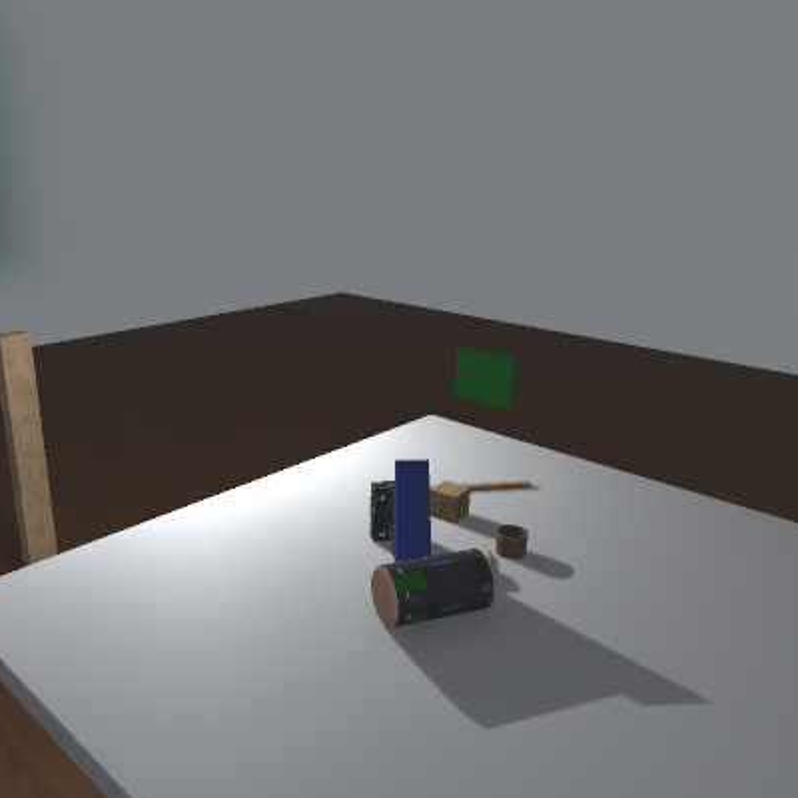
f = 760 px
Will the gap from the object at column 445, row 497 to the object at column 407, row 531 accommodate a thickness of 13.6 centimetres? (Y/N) N
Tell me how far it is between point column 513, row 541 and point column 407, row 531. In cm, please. about 13.5 centimetres
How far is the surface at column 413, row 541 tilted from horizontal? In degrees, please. about 69 degrees
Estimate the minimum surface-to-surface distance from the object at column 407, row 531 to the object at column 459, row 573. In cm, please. about 5.3 centimetres
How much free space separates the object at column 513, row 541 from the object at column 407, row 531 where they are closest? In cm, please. about 9.0 centimetres
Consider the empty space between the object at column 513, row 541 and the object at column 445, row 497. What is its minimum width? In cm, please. about 7.6 centimetres
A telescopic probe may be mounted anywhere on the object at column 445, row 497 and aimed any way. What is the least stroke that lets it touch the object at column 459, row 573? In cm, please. about 16.2 centimetres
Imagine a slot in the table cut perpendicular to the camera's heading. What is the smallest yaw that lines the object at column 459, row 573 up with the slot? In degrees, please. about 24 degrees
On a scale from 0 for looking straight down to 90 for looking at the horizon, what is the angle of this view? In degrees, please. about 72 degrees
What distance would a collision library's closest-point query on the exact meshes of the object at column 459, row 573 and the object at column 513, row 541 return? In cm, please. about 9.3 centimetres
